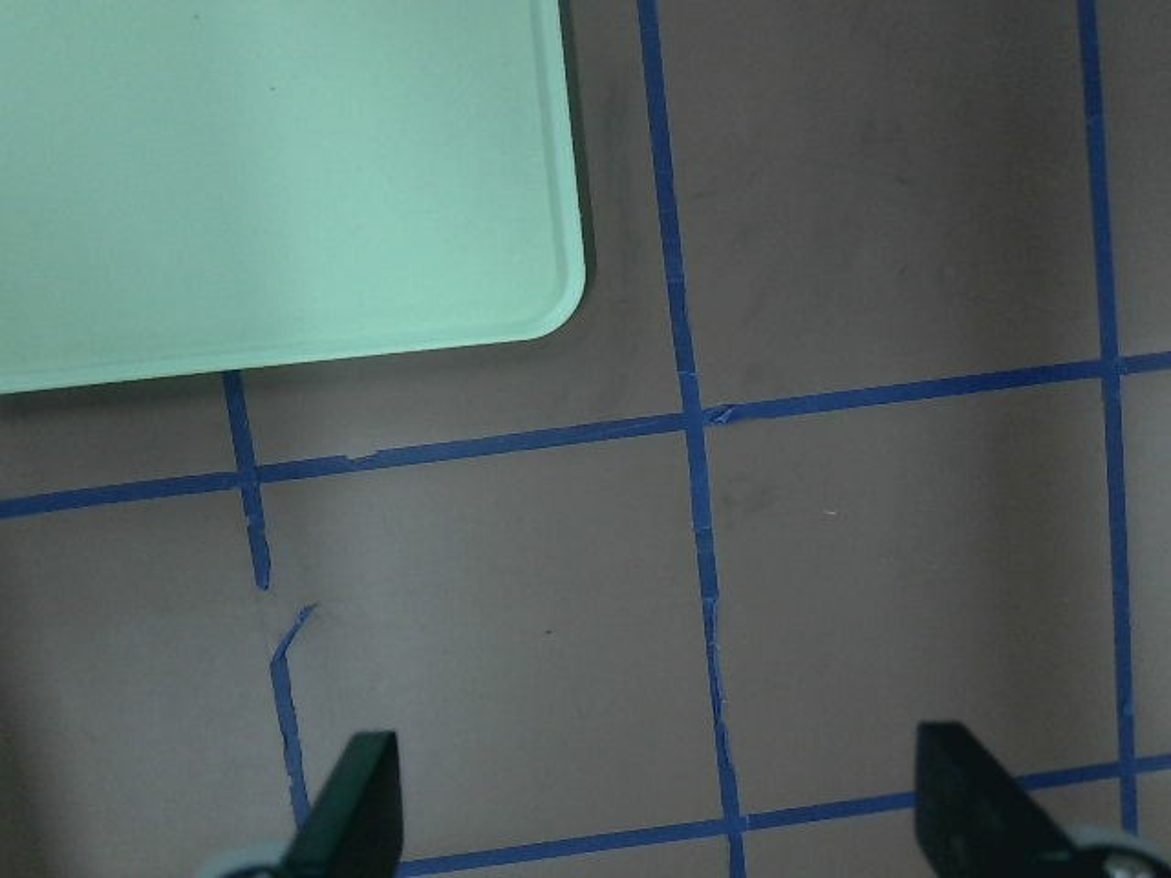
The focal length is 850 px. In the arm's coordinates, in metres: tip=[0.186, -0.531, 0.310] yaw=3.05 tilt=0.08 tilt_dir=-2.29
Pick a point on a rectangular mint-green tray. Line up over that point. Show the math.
Rectangular mint-green tray: at (275, 172)
Going straight down, the gripper lands at: (590, 522)
Error right in the picture ≈ -0.159 m
Error up in the picture ≈ 0.190 m
Picture right, in the arm's axes = (cos(yaw), sin(yaw)) = (cos(3.05), sin(3.05)) = (-0.996, 0.091)
Picture up, in the arm's axes = (-sin(yaw), cos(yaw)) = (-0.091, -0.996)
Move = error right · picture right + error up · picture up = -0.159 · (-0.996, 0.091) + 0.190 · (-0.091, -0.996) = (0.141, -0.204) m
New position = tip + move = (0.186, -0.531) + (0.141, -0.204) = (0.327, -0.735) m
Length of the move = √(0.141² + (-0.204)²) = 0.248 m
Lined up before the move (within 0.02 m)? 0.248 ≥ 0.02, so no
